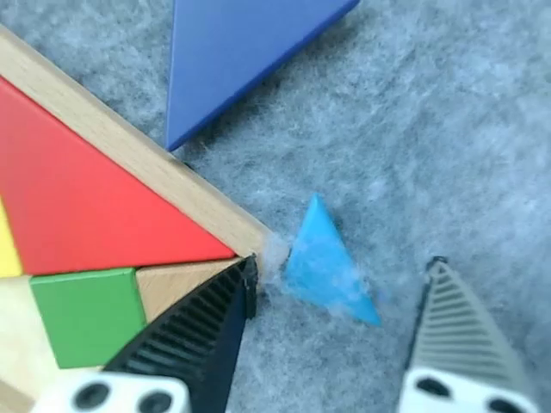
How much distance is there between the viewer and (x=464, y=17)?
0.345ft

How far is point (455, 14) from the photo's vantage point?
0.345 ft

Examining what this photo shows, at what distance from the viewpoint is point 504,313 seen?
12.8 cm

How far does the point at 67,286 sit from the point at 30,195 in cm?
3.0

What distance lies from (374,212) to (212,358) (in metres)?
0.066

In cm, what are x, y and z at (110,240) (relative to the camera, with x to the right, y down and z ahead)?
(-5.0, 1.0, 12.0)

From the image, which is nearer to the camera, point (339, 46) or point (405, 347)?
point (339, 46)

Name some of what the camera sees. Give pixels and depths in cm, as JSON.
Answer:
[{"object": "red triangle", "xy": [95, 197], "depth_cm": 11.6}, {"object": "green square", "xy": [85, 314], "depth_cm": 12.7}, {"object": "small light blue triangle", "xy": [325, 257], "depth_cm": 11.8}, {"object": "dark blue triangle", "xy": [241, 52], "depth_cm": 10.2}]

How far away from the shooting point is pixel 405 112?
0.113 meters

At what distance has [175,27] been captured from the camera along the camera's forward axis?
102 mm

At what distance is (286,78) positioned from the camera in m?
0.113

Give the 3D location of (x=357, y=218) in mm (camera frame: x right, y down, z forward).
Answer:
(26, 4, 123)

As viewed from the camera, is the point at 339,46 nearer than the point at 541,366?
Yes

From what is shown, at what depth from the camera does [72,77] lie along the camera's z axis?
117mm

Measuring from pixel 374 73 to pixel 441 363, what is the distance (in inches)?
3.01

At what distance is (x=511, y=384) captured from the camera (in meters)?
0.073

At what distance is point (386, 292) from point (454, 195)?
38 millimetres
